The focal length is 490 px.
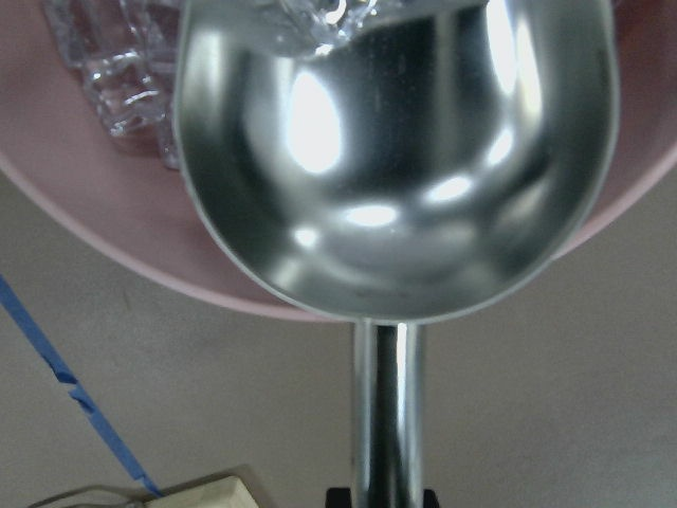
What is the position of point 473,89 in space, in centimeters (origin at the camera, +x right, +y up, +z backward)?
(3.3, 4.0, -11.9)

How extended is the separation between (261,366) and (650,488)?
22.6 centimetres

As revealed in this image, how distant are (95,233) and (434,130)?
93 mm

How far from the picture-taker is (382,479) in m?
0.104

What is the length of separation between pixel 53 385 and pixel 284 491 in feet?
0.469

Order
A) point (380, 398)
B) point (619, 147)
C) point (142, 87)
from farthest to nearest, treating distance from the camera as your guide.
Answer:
point (142, 87) → point (619, 147) → point (380, 398)

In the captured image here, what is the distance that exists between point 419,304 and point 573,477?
0.226 metres

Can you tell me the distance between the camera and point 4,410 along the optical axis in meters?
0.277

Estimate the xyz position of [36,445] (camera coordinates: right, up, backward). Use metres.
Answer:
(-0.178, -0.113, -0.285)

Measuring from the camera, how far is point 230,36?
0.116 meters

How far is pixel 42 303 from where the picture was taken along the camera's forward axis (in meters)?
0.249

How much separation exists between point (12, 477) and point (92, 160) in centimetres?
25.6

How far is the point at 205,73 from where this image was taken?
0.115 m

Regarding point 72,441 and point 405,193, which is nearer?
point 405,193

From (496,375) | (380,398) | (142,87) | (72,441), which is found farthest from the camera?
(72,441)

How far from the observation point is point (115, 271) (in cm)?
24.0

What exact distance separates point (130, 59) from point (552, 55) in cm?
11.9

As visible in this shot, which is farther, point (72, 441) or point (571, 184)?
point (72, 441)

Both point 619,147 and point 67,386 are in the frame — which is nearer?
point 619,147

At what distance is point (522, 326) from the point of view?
0.783ft

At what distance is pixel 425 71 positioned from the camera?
0.394ft

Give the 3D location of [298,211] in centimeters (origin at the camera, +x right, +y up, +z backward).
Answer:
(-1.0, 1.0, -11.9)

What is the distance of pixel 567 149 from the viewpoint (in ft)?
0.380
